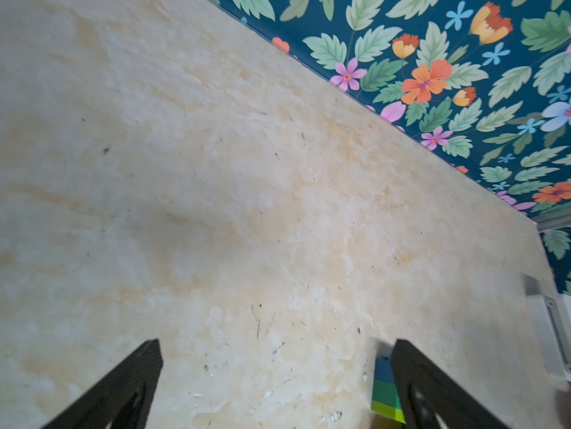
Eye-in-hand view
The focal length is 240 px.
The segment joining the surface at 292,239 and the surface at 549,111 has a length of 55.6cm.
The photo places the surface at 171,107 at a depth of 27.0cm.
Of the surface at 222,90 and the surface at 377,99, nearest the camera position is the surface at 222,90.
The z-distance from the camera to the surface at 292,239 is 28.8cm.
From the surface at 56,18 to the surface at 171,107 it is 13.5cm.
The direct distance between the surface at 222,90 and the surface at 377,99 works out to 31.0cm.
